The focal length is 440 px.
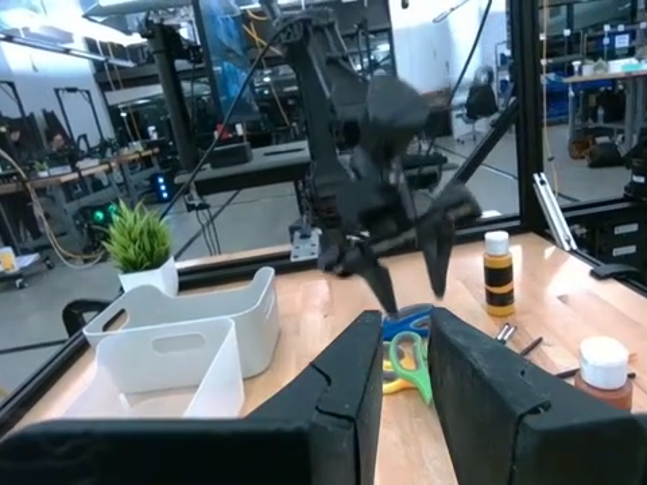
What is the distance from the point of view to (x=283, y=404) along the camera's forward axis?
0.062 metres

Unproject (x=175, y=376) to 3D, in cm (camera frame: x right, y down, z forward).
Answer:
(-15.4, 14.1, 46.9)

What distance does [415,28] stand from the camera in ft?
12.188

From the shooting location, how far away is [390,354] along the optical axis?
43.3 cm

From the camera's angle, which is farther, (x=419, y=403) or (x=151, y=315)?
(x=151, y=315)

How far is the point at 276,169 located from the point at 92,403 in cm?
83.5

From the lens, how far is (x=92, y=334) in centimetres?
46.0

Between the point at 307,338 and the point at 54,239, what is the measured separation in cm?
390.7

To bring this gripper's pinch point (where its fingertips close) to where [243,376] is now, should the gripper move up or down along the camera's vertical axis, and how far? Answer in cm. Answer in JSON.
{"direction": "down", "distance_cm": 12.8}

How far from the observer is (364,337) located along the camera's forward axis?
0.284 feet

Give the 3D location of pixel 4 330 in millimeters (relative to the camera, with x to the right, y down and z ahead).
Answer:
(-1994, 556, 2892)

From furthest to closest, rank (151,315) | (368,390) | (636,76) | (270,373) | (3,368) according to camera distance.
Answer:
(636,76) > (3,368) > (151,315) > (270,373) > (368,390)

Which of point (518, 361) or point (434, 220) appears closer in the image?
point (518, 361)

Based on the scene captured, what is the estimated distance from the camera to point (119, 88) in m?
4.227

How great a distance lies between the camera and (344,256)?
18.30 inches

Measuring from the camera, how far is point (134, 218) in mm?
661

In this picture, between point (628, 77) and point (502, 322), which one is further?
point (628, 77)

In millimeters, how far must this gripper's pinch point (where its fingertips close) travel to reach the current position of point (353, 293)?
539

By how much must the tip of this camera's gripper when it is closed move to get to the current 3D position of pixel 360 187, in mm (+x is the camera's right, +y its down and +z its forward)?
(16, -72, 305)

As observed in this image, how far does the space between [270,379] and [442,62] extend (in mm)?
3858

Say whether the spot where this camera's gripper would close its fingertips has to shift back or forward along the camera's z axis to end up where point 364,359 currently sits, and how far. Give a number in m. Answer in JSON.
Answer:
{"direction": "back", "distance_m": 0.032}

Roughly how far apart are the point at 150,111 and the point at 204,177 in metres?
3.499

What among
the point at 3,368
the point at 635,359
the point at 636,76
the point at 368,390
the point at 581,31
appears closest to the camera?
the point at 368,390

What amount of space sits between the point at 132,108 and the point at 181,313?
13.852ft

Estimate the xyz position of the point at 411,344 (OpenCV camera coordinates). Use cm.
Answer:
(9.0, 10.4, 43.8)

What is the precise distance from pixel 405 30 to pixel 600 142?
2253 mm

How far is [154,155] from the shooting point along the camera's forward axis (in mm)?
4301
